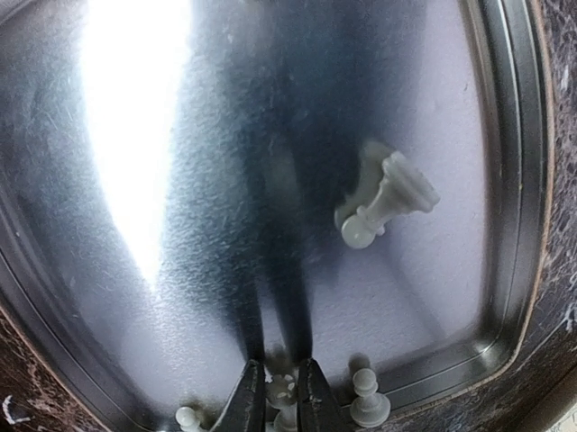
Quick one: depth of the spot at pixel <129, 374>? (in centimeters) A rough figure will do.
I'd say 9 cm.

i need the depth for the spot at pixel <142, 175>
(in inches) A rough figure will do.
Approximately 3 in.

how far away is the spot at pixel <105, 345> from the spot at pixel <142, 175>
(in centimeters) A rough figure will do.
approx 6 cm

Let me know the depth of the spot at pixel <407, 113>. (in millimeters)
Maybe 67 mm.

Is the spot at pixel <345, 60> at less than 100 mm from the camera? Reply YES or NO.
YES

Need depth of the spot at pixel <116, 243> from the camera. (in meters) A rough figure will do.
0.07 m or so.

